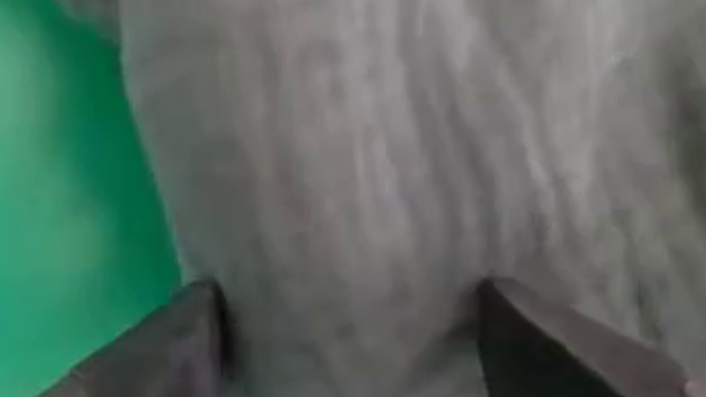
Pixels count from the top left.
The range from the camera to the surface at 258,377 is 0.11 m.
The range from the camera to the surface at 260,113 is 0.10 m.
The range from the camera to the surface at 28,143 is 0.13 m.
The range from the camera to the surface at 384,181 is 0.11 m.
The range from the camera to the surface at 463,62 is 0.11 m.
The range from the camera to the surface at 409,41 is 0.11 m.
